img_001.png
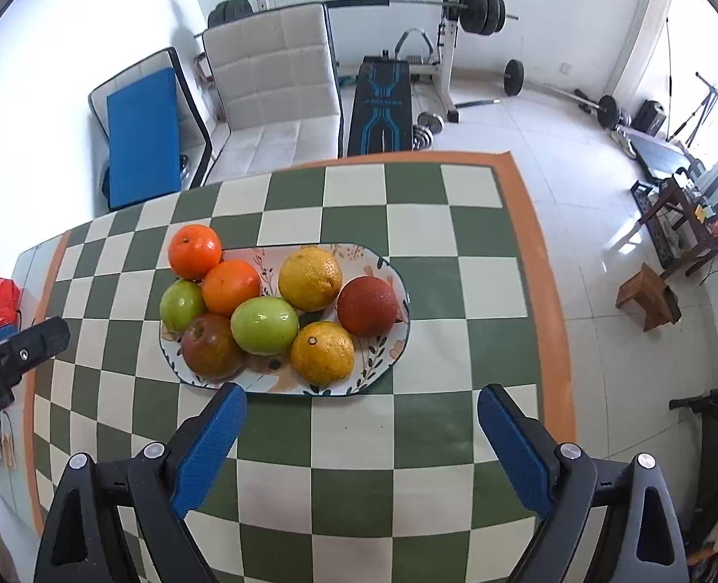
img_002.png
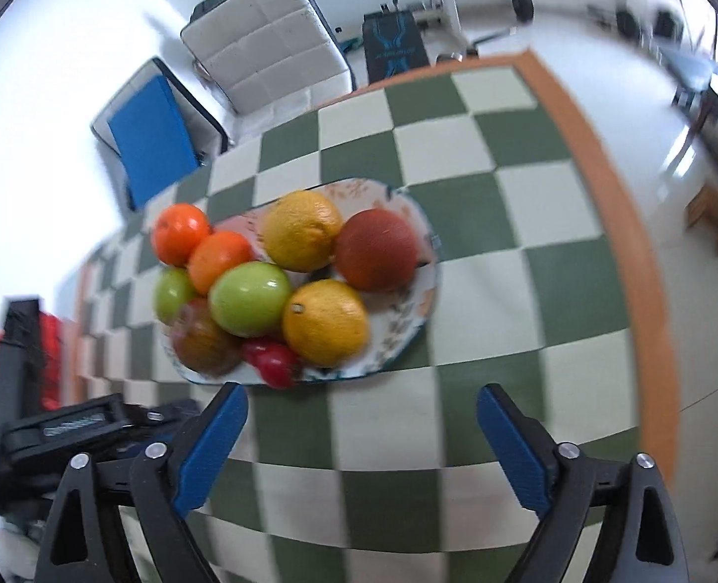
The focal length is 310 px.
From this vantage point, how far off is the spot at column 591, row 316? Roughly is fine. 0.17 meters
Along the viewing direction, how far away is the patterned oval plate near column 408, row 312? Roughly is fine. 0.20 meters
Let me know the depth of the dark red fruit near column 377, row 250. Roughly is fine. 0.18 meters
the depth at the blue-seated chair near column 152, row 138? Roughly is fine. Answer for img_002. 0.70 meters
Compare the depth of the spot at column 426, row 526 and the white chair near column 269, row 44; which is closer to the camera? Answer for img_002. the spot at column 426, row 526
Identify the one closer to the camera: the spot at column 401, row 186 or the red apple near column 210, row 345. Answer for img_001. the red apple near column 210, row 345
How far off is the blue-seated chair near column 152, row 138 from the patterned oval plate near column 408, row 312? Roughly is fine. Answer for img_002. 0.97 meters
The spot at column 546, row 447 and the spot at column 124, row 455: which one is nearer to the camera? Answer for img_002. the spot at column 546, row 447
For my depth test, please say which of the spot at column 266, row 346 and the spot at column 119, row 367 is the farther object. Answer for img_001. the spot at column 119, row 367
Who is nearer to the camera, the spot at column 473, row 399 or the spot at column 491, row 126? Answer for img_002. the spot at column 473, row 399
